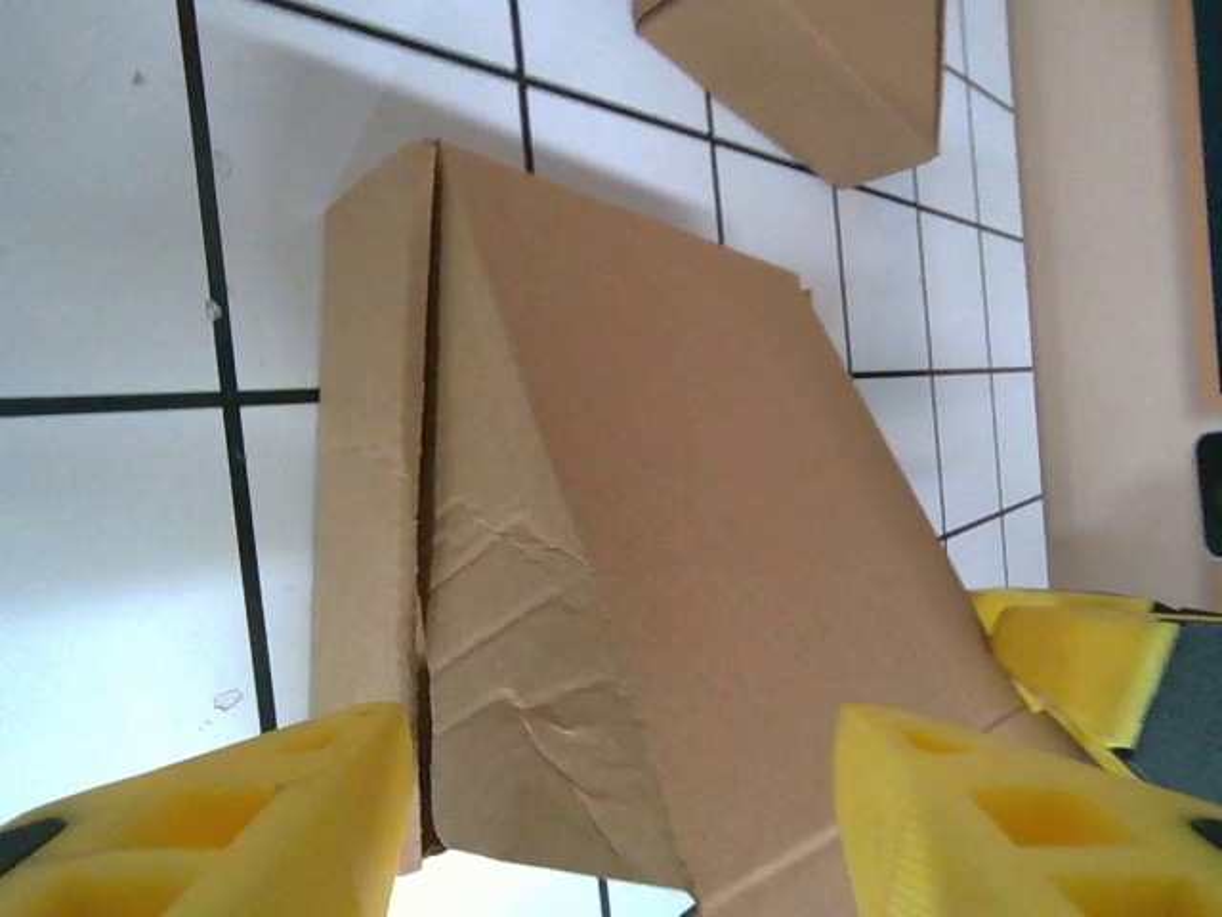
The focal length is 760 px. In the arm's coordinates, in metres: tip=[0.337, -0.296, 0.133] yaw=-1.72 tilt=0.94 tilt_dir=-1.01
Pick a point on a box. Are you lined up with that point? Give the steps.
Box: pixel (669, 497)
Going straight down, the gripper lands at: (247, 638)
Gap right in the picture: about 0.051 m
Gap up in the picture: about 0.033 m
Picture right, in the arm's axes = (cos(yaw), sin(yaw)) = (cos(-1.72), sin(-1.72)) = (-0.149, -0.989)
Picture up, in the arm's axes = (-sin(yaw), cos(yaw)) = (0.989, -0.149)
Move = gap right * picture right + gap up * picture up = 0.051 * (-0.149, -0.989) + 0.033 * (0.989, -0.149) = (0.025, -0.055) m
New position = tip + move = (0.337, -0.296) + (0.025, -0.055) = (0.362, -0.351) m
Distance to move = sqrt(0.025^2 + (-0.055)^2) = 0.060 m
Lined up (within 0.02 m)? 0.060 >= 0.02, so no
